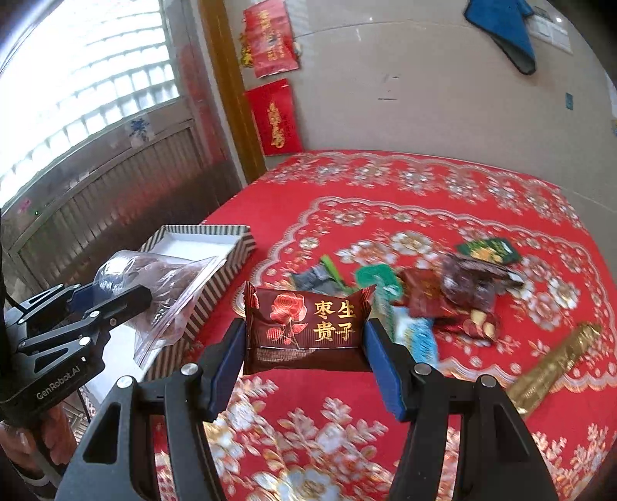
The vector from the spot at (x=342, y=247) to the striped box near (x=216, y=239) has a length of 8.0 inches.
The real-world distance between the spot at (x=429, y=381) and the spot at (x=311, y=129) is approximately 29.5 inches.
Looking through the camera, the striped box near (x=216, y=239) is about 14.7 inches away.
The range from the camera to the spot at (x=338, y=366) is 4.2 inches.
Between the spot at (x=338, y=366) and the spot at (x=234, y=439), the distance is 5.5 inches.
